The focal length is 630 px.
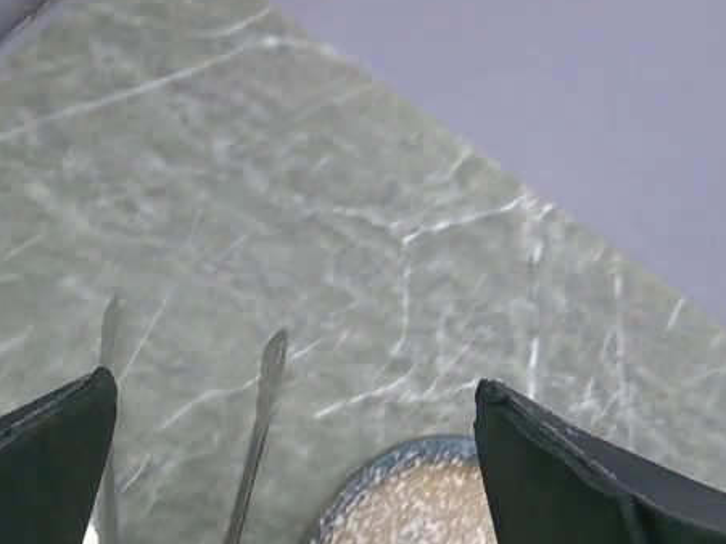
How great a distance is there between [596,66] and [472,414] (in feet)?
1.02

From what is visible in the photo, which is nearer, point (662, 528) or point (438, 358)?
point (662, 528)

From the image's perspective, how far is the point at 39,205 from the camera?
39.2 centimetres

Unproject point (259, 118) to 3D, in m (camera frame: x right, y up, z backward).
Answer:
(-0.085, 0.125, -0.519)

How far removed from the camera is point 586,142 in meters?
0.60

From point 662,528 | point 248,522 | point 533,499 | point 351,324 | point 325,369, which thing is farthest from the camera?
point 351,324

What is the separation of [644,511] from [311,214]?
433 millimetres

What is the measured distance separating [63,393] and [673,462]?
0.56 m

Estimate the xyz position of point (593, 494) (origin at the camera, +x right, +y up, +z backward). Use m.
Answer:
(0.031, -0.031, -0.086)

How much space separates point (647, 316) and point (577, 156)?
173 millimetres

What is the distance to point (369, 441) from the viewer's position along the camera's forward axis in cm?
42.3

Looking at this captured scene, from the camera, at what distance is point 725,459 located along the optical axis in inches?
23.27

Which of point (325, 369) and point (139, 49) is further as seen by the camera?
point (139, 49)

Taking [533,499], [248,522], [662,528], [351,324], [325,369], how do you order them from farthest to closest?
[351,324] > [325,369] > [248,522] > [533,499] > [662,528]

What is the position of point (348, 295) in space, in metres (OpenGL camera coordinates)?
(-0.012, -0.018, -0.475)

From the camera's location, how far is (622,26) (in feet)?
1.73

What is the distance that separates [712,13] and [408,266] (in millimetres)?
293

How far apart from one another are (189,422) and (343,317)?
0.14 meters

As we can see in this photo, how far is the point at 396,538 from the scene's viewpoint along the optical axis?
0.39m

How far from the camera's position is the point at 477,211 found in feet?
1.94

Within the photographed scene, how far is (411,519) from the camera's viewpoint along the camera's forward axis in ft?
1.31

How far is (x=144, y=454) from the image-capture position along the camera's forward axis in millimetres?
349

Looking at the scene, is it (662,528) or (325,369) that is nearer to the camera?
(662,528)
